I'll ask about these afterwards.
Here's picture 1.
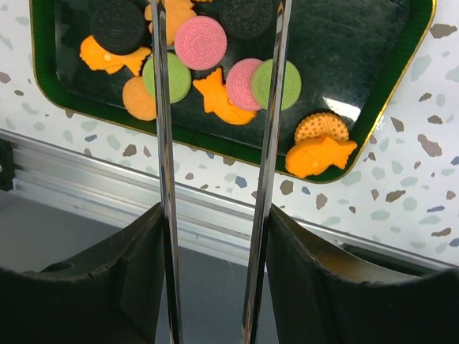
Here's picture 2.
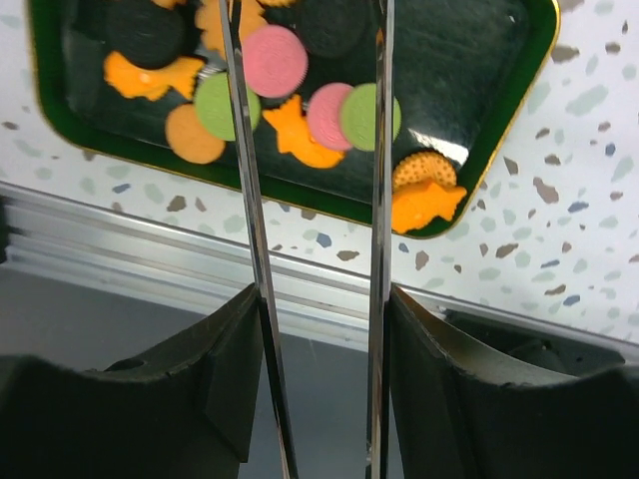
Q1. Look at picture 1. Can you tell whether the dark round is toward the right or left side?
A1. Left.

